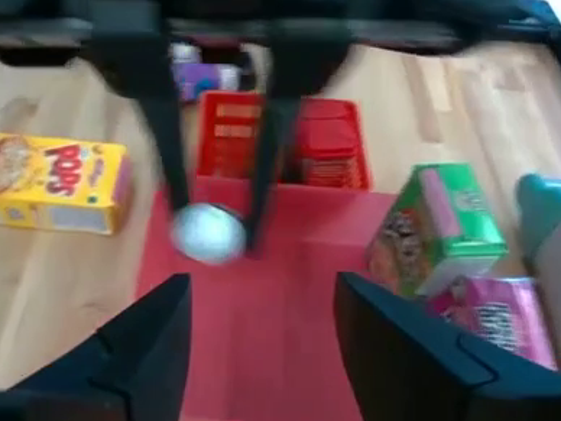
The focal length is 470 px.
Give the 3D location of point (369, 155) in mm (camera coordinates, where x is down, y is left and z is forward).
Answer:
(-58, -92, 510)

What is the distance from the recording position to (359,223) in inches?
16.52

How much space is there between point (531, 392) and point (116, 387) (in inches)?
2.01

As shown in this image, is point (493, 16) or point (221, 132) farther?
point (221, 132)

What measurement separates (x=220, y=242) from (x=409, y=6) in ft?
0.329

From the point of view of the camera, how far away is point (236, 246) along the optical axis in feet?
0.505

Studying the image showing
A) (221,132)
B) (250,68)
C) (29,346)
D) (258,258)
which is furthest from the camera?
(250,68)

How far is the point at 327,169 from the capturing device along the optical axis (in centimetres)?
40.0

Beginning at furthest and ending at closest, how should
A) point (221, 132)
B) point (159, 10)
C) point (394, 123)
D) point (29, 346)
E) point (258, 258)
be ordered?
point (394, 123)
point (221, 132)
point (258, 258)
point (29, 346)
point (159, 10)

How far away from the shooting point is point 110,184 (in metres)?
0.389

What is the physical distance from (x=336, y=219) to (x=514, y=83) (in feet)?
1.154

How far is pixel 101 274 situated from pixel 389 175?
0.978ft

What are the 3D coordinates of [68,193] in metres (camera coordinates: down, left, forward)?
(-0.015, 0.177, 0.376)

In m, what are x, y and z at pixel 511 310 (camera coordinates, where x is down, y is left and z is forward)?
(0.056, -0.128, 0.277)

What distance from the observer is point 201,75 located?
487 mm

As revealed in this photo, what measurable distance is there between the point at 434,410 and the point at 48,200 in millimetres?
371

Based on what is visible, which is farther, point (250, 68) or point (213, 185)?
point (250, 68)

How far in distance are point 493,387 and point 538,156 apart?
0.550 m

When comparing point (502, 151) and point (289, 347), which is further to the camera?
point (502, 151)

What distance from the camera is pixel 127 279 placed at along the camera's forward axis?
1.265 feet

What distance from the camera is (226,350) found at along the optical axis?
0.365 metres

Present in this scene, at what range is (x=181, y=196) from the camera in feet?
0.521

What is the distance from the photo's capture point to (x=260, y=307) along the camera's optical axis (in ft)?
1.283
